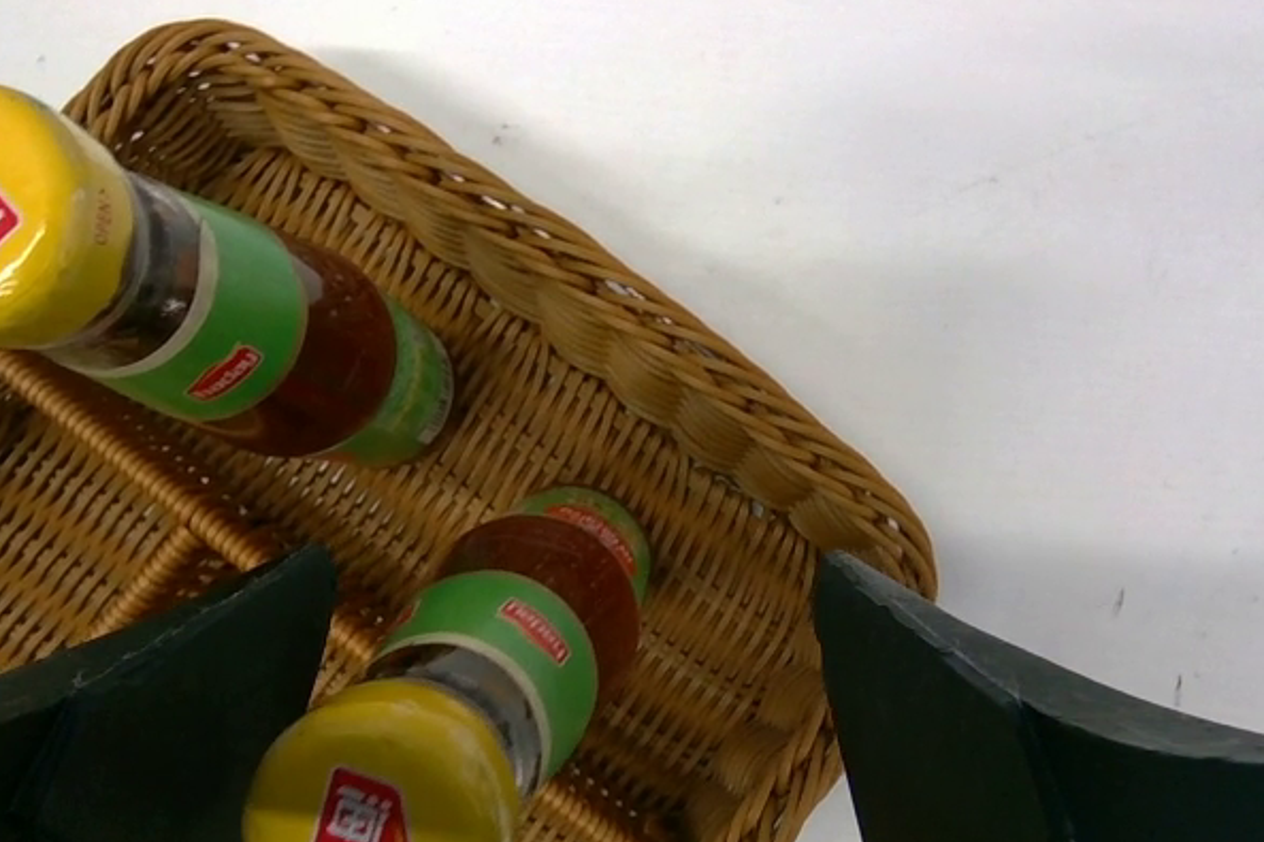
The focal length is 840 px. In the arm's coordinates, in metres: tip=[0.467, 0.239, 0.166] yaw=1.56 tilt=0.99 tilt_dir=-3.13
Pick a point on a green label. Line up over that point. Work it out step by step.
Green label: pixel (499, 617)
Spot straight below the gripper: (575, 568)
Error right in the image ≈ -0.010 m
Error up in the image ≈ -0.008 m
Image right, in the arm's axes = (cos(yaw), sin(yaw)) = (cos(1.56), sin(1.56)) = (0.011, 1.000)
Image up, in the arm's axes = (-sin(yaw), cos(yaw)) = (-1.000, 0.011)
Move = error right × image right + error up × image up = -0.010 × (0.011, 1.000) + (-0.008) × (-1.000, 0.011) = (0.008, -0.010) m
Goal = tip + move = (0.467, 0.239) + (0.008, -0.010) = (0.475, 0.229) m
Length of the move = √(0.008² + (-0.010)²) = 0.013 m
Already lined up (within 0.02 m)? 0.013 < 0.02, so yes
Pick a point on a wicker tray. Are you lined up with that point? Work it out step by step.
Wicker tray: pixel (62, 512)
Spot straight below the gripper: (575, 568)
Error right in the image ≈ -0.186 m
Error up in the image ≈ 0.017 m
Image right, in the arm's axes = (cos(yaw), sin(yaw)) = (cos(1.56), sin(1.56)) = (0.011, 1.000)
Image up, in the arm's axes = (-sin(yaw), cos(yaw)) = (-1.000, 0.011)
Move = error right × image right + error up × image up = -0.186 × (0.011, 1.000) + 0.017 × (-1.000, 0.011) = (-0.019, -0.186) m
Goal = tip + move = (0.467, 0.239) + (-0.019, -0.186) = (0.448, 0.053) m
Length of the move = √((-0.019)² + (-0.186)²) = 0.187 m
Lined up (within 0.02 m)? 0.187 ≥ 0.02, so no
